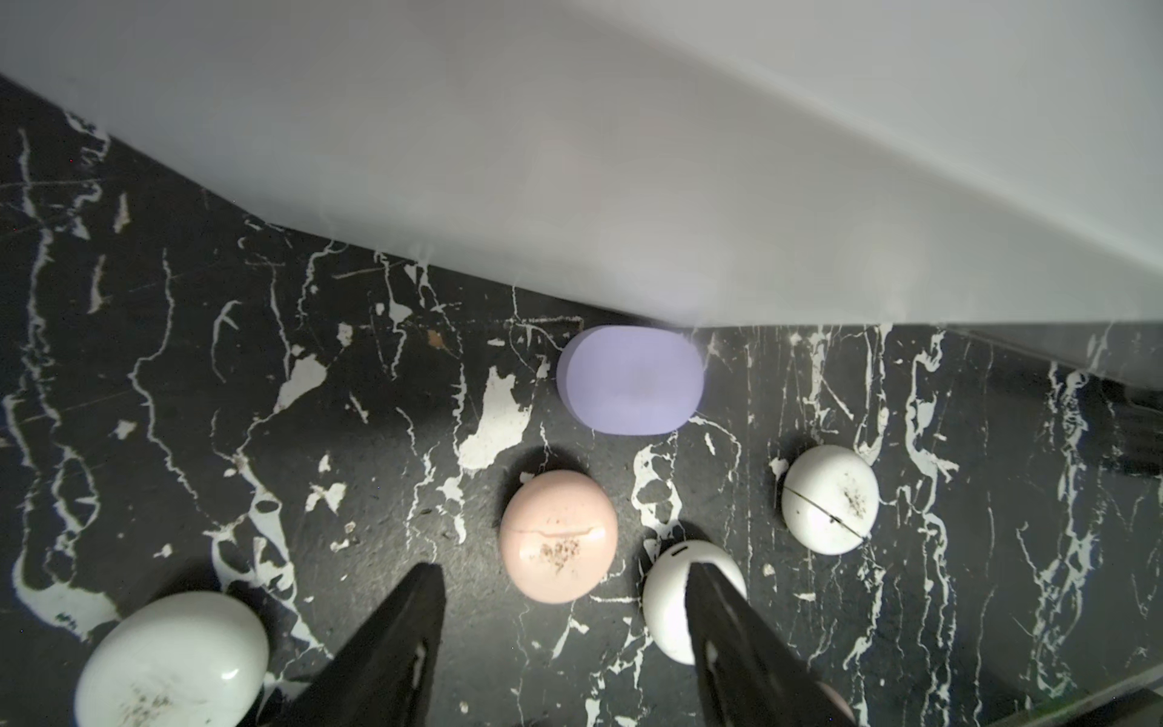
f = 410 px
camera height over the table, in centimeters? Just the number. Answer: 17.2
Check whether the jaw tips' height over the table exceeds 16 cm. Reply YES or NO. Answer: NO
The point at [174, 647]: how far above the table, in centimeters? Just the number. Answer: 1.9
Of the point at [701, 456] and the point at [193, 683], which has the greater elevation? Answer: point at [193, 683]
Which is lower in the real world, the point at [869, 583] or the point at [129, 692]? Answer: point at [869, 583]
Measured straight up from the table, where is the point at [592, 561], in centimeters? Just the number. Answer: 2.1
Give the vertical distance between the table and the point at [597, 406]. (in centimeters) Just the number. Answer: 2.6
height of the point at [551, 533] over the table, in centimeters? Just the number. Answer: 2.2
